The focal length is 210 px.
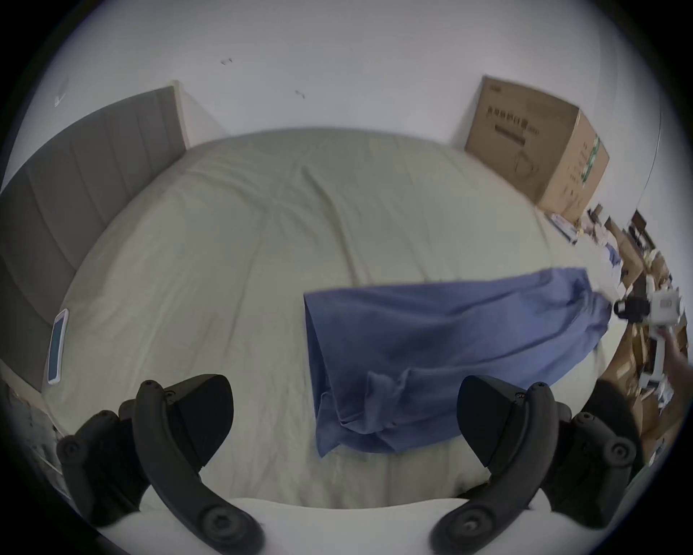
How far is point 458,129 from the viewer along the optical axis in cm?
83.2

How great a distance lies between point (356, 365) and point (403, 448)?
0.285 feet

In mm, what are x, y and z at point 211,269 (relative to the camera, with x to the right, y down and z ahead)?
(-179, -12, 234)

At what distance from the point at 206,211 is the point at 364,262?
30.8 centimetres

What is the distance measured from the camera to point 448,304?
0.718ft

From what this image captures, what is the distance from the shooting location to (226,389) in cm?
7.2

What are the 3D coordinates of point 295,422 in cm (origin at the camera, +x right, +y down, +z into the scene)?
(-4.4, 12.3, 14.4)

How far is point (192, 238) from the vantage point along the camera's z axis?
10.50 inches

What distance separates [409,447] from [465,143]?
136.7cm

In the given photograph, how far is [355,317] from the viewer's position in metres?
0.20

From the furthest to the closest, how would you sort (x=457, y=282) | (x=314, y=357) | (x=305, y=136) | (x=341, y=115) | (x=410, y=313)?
1. (x=341, y=115)
2. (x=305, y=136)
3. (x=457, y=282)
4. (x=410, y=313)
5. (x=314, y=357)

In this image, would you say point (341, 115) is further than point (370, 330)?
Yes

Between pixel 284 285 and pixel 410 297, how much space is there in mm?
146

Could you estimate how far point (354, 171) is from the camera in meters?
0.44

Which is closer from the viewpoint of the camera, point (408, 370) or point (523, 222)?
point (408, 370)

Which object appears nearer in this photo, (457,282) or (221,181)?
(457,282)

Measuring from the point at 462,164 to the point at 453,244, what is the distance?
0.60 metres

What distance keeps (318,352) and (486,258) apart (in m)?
0.30

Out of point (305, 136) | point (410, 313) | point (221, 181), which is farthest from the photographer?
point (305, 136)

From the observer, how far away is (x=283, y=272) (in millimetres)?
240

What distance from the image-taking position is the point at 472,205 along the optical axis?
0.41m

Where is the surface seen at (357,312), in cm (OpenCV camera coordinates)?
(1.1, 3.5, 20.8)

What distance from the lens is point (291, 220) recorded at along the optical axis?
303mm
